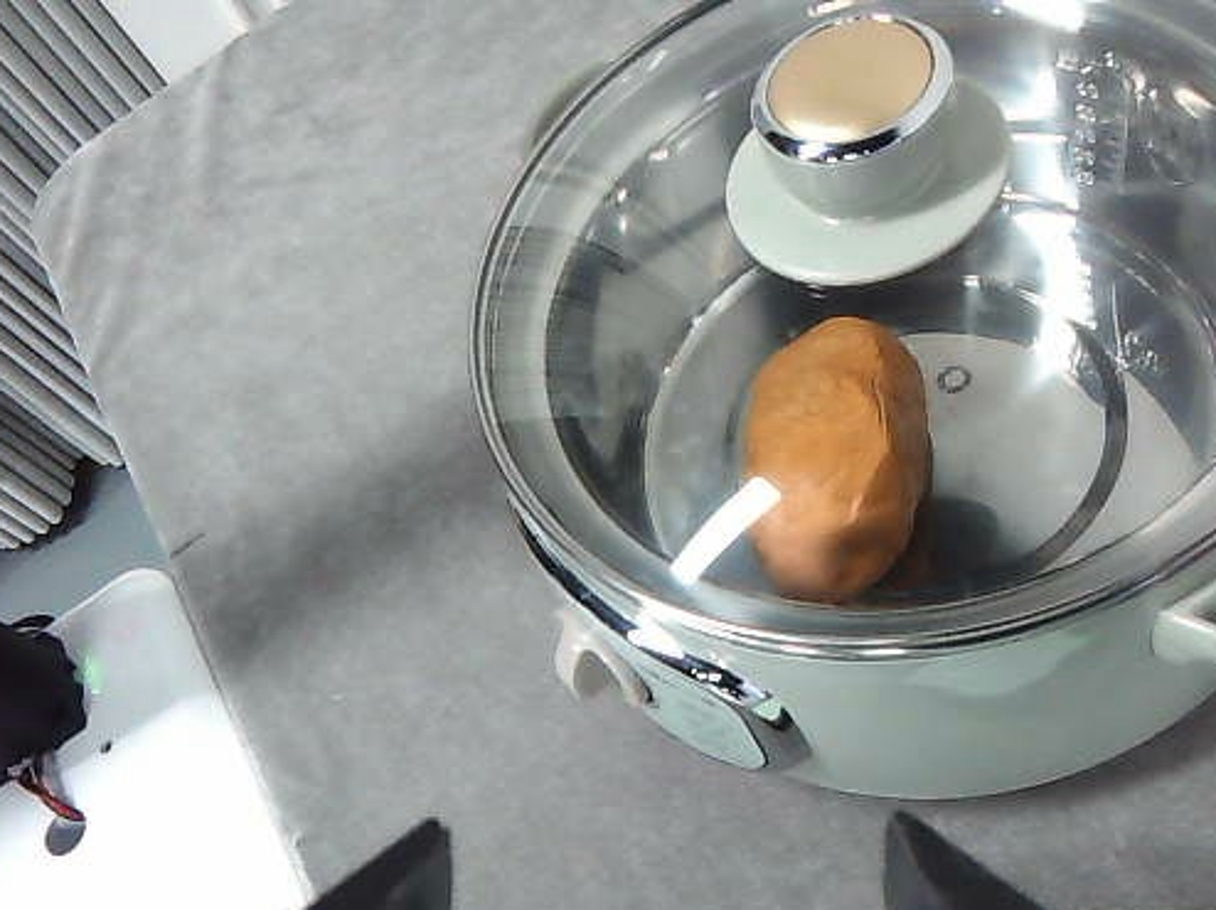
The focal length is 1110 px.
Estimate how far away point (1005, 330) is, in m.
0.402
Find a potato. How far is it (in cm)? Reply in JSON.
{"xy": [835, 419], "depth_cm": 32.6}
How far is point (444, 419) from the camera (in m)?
0.508
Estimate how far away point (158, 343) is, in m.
0.588
